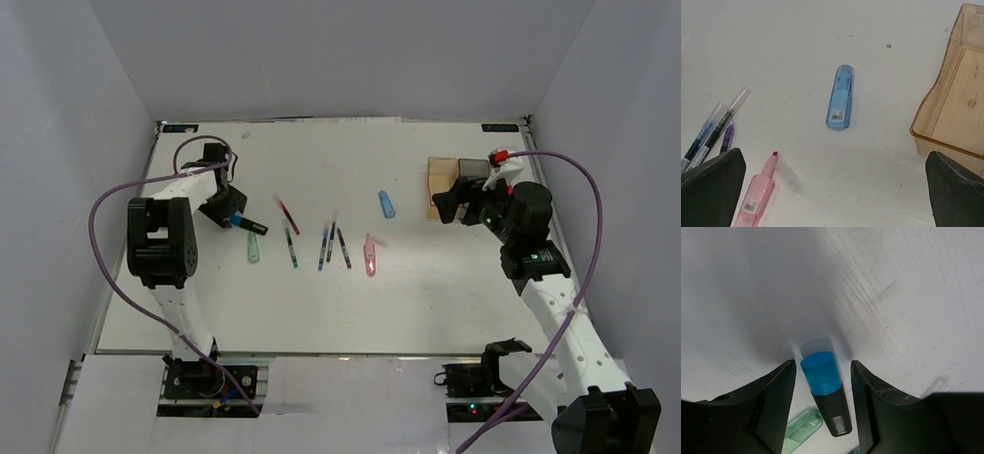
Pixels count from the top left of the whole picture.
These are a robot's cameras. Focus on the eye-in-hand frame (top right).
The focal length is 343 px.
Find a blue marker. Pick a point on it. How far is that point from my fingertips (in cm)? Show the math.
Where the fingertips would meet: pixel (834, 159), depth ≈ 14.9 cm
Blue marker: pixel (841, 97), depth ≈ 40.9 cm
Ahead = object depth - fingertip depth = 40.9 - 14.9 = 26.0 cm
Right of the fingertips ≈ -0.3 cm
Down from the fingertips ≈ -4.5 cm
Distance = sqrt(ahead^2 + right^2 + down^2) = sqrt(26.0^2 + (-0.3)^2 + (-4.5)^2) = 26.4 cm
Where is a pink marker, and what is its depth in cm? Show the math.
Pixel: (753, 203)
Edges: (745, 198), (767, 206)
Size in the image = sqrt((767 - 745)^2 + (206 - 198)^2) = 23 px
Actual size ≈ 2.6 cm
Depth = focal length * actual size / size in the image = 343 * 2.6 / 23 = 38.8 cm
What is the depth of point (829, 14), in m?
0.482
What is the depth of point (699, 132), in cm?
45.1
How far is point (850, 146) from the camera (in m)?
0.395
